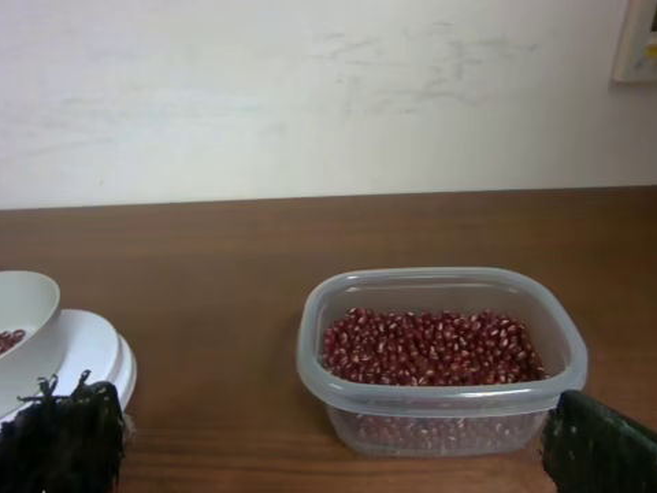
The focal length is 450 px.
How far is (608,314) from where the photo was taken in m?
0.37

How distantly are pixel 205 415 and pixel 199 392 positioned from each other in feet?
0.08

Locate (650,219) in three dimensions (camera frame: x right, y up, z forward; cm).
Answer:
(38.6, 3.2, 51.7)

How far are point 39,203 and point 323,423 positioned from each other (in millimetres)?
582

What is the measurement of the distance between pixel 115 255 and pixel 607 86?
2.070 feet

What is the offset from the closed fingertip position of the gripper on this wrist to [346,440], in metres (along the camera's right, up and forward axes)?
(0.009, -0.082, 0.172)

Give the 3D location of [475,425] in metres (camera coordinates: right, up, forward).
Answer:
(0.082, -0.099, 0.243)

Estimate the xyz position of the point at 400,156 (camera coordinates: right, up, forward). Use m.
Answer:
(0.098, 0.122, 0.600)

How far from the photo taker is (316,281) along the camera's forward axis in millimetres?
446

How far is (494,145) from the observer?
1.925 feet

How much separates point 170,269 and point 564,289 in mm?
400

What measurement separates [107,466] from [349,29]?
1.764 feet

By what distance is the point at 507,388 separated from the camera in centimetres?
21.9

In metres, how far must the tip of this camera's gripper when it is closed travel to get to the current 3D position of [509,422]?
0.18

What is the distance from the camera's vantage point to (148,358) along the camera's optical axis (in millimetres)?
365

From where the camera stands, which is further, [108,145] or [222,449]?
[108,145]

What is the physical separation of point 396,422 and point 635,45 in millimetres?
537

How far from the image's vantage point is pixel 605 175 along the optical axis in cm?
59.8

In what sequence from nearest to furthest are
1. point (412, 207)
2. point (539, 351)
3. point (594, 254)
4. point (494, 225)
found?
point (539, 351) → point (594, 254) → point (494, 225) → point (412, 207)

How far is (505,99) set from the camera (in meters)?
0.56

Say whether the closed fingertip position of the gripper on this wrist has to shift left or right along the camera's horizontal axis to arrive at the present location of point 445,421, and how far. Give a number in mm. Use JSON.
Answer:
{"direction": "right", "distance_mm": 61}

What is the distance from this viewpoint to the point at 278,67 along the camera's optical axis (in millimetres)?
552

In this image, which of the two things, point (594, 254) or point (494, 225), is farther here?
point (494, 225)

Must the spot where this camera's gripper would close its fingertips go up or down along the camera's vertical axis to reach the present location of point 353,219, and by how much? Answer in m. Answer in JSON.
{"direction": "up", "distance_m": 0.068}

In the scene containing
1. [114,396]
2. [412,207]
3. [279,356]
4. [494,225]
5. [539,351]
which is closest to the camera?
[114,396]

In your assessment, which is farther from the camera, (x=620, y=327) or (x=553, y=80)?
(x=553, y=80)

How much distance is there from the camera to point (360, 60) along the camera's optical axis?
0.54 metres
